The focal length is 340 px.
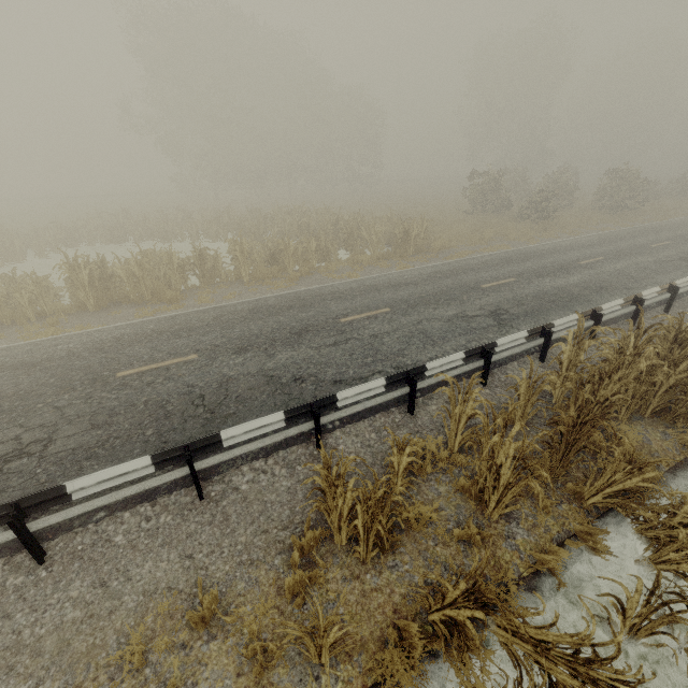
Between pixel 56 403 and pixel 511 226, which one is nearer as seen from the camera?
pixel 56 403

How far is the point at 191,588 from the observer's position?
423cm

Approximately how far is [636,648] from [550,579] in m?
0.96

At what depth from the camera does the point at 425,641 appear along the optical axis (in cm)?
363

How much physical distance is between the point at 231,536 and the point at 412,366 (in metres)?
5.14

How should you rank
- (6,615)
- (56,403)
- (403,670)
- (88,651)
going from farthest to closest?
(56,403), (6,615), (88,651), (403,670)

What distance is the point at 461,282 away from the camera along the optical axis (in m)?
13.2

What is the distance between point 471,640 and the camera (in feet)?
12.3

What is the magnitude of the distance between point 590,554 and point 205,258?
1612 cm

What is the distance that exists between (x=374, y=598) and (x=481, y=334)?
282 inches

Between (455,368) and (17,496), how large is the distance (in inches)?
327

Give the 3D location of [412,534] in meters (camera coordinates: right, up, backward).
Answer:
(0.95, -2.64, -4.77)

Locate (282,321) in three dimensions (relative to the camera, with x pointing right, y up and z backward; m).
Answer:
(-1.86, 0.66, -10.38)

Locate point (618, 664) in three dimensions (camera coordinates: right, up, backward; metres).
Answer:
(3.28, -3.84, -4.11)

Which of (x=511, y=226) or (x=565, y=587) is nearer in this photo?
(x=565, y=587)

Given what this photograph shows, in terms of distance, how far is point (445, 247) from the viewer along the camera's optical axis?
19.0m

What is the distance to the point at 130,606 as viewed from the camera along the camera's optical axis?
407cm

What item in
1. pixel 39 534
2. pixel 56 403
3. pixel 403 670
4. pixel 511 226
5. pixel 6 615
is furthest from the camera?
pixel 511 226

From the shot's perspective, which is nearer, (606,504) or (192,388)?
(606,504)

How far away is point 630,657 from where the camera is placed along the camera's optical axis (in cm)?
417

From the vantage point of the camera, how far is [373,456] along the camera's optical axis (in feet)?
19.8
